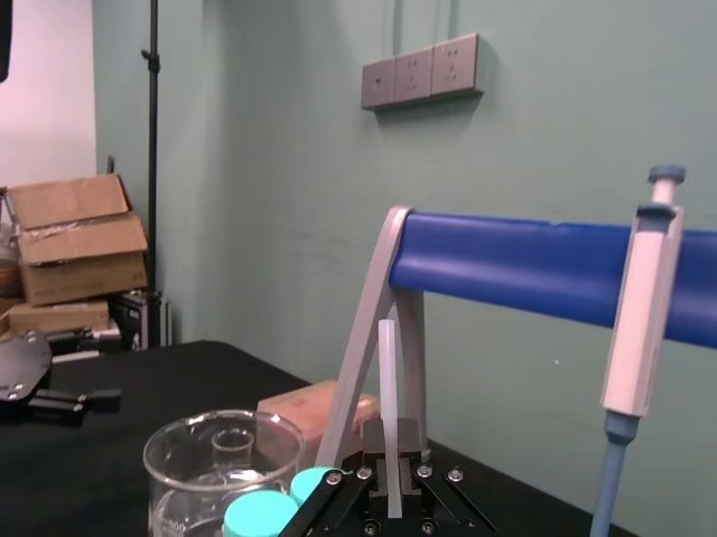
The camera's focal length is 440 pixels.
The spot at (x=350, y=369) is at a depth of 392 millimeters.
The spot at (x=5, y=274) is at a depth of 1832 millimeters.
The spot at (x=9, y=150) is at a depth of 2216 millimeters.
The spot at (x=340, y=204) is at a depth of 1048 millimeters.
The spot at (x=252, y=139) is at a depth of 1299 millimeters.
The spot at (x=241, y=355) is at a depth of 796 millimeters.
